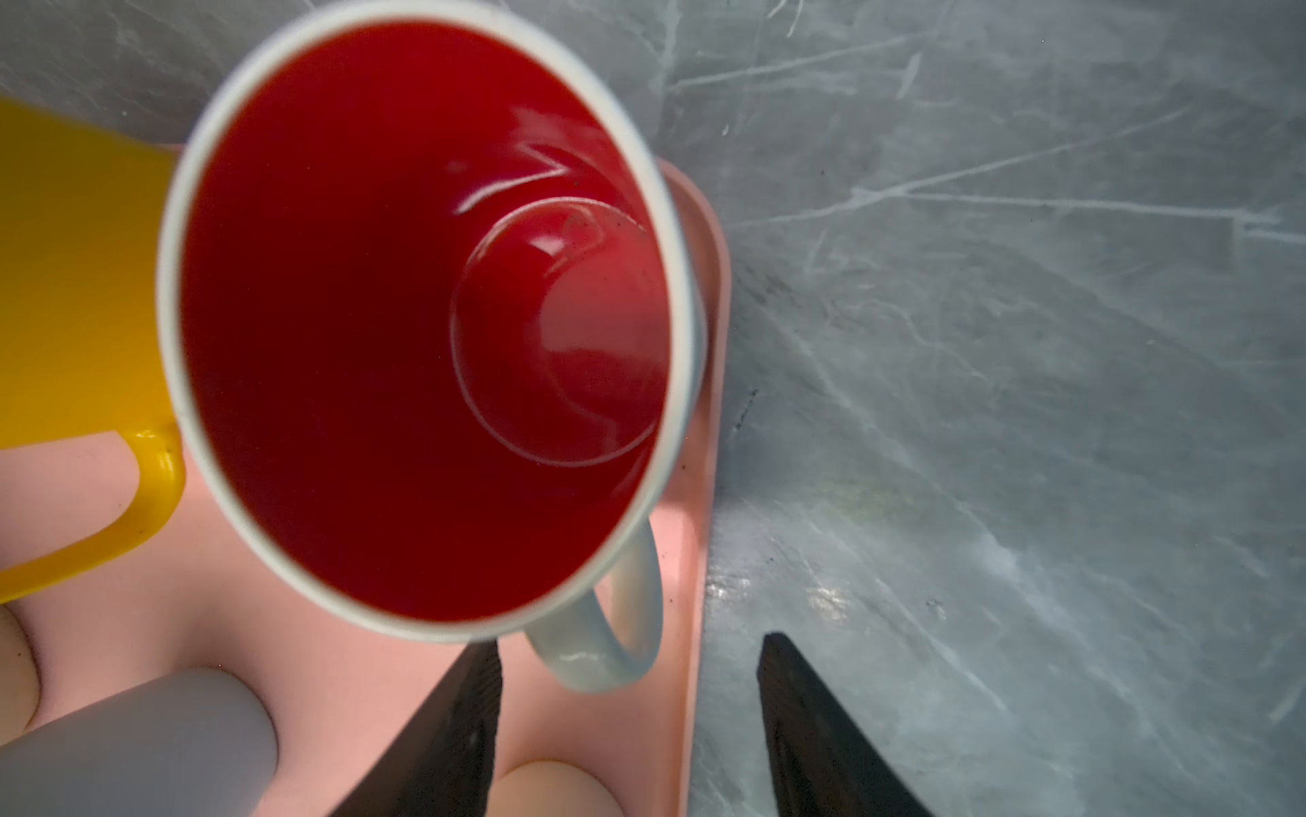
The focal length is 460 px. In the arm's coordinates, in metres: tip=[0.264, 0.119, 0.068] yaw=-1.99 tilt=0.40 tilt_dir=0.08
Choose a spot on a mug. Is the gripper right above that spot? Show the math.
Mug: at (115, 387)
Going straight down, the gripper lands at: (632, 657)
Error right in the image ≈ -0.137 m
Error up in the image ≈ 0.050 m
Image right, in the arm's axes = (cos(yaw), sin(yaw)) = (cos(-1.99), sin(-1.99)) = (-0.407, -0.913)
Image up, in the arm's axes = (-sin(yaw), cos(yaw)) = (0.913, -0.407)
Move = error right × image right + error up × image up = -0.137 × (-0.407, -0.913) + 0.050 × (0.913, -0.407) = (0.101, 0.105) m
Goal = tip + move = (0.264, 0.119) + (0.101, 0.105) = (0.365, 0.224) m
Distance to move = √(0.101² + 0.105²) = 0.146 m
Lined up (within 0.02 m)? 0.146 ≥ 0.02, so no
